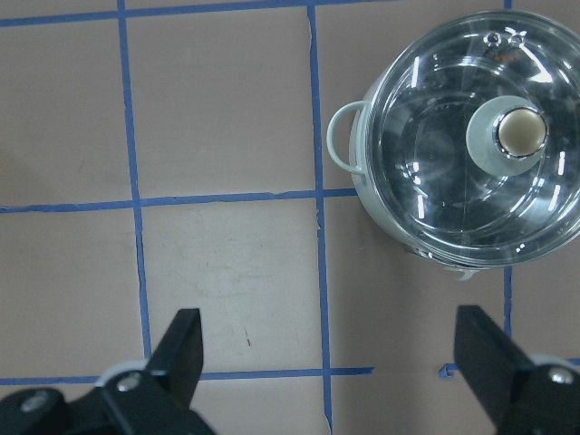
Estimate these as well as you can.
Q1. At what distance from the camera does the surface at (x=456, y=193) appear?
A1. roughly 16.8 inches

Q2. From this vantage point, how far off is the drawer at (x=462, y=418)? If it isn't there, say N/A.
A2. N/A

